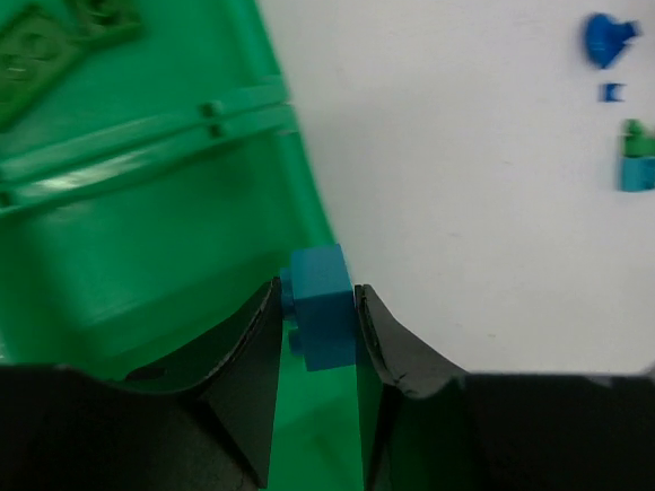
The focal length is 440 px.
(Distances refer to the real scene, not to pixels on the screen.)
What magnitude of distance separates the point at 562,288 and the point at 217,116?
35.9cm

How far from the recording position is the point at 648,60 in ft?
1.336

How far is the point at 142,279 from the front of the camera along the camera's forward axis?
27.4 centimetres

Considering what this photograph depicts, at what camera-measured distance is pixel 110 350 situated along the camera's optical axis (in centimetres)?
27.1

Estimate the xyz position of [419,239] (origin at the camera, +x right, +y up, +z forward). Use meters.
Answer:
(0.072, 0.004, 0.345)

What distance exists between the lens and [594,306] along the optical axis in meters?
0.433

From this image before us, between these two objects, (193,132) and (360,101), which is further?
(360,101)

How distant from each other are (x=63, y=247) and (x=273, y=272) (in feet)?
0.412

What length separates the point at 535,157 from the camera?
375 mm

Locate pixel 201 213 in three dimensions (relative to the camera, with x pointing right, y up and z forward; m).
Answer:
(-0.079, 0.020, 0.281)

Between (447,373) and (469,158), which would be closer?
(447,373)

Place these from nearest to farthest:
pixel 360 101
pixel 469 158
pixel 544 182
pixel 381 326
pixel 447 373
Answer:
pixel 447 373
pixel 381 326
pixel 360 101
pixel 469 158
pixel 544 182

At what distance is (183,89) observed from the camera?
26.3cm

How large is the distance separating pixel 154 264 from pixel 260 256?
66mm

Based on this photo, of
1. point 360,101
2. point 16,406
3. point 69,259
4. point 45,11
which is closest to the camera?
point 16,406

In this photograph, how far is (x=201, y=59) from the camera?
26.4cm

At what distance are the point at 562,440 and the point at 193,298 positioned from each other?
276 mm

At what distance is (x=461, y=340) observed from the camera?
1.233ft

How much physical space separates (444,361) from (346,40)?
0.270 m

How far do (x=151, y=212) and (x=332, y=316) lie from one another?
174 mm

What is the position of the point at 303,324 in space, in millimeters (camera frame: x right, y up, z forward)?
(-8, -25, 141)

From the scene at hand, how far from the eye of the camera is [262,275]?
0.300m

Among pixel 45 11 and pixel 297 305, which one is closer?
pixel 297 305
